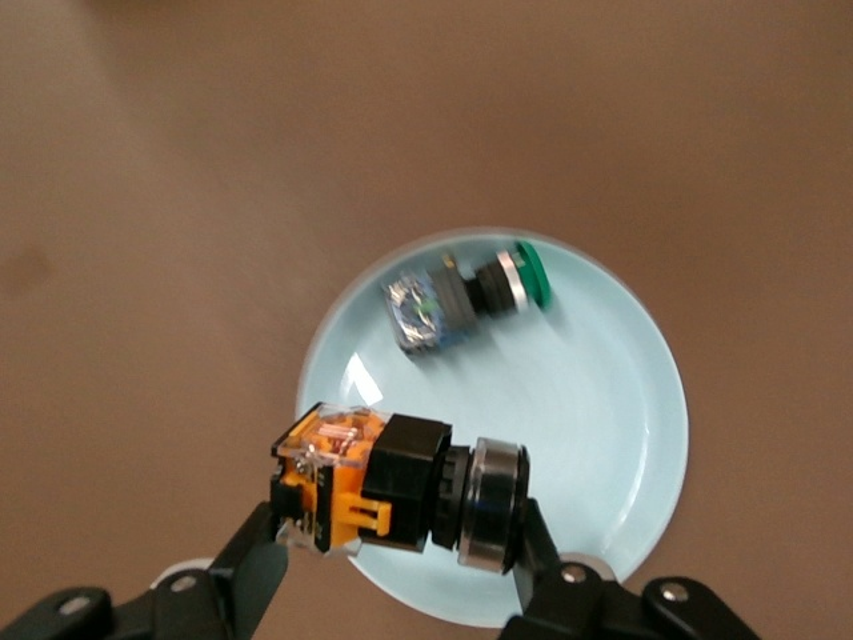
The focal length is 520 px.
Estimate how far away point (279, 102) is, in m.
0.32
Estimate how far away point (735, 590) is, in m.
0.23
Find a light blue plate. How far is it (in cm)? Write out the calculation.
Position in the image: (573, 380)
Edge pixels: (351, 287), (685, 462)
Size in the image = √((685 - 351)² + (462 - 287)²) = 377 px
True size ≈ 18.0 cm
Depth = focal length × true size / size in the image = 520 × 18.0 / 377 = 24.8 cm
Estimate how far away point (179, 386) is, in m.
0.28
